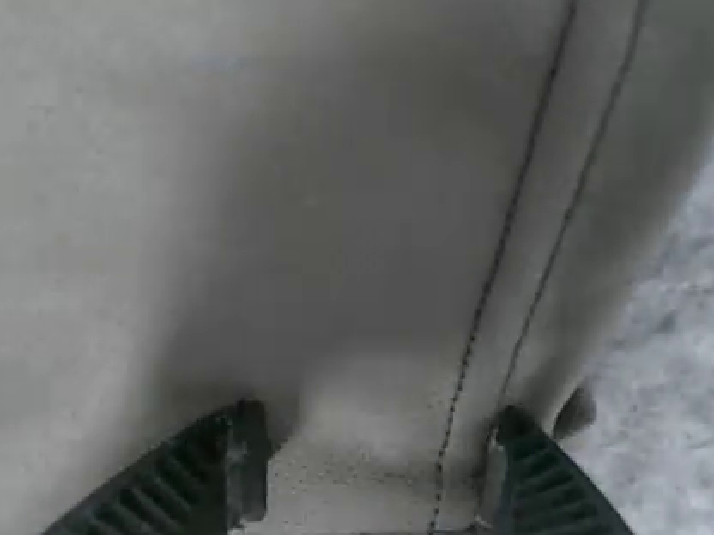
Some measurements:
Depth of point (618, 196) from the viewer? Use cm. 11.1
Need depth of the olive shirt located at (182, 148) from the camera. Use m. 0.109
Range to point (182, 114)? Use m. 0.107
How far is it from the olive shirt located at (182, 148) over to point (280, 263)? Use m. 0.022
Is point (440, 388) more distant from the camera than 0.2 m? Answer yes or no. No
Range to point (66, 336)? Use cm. 12.2
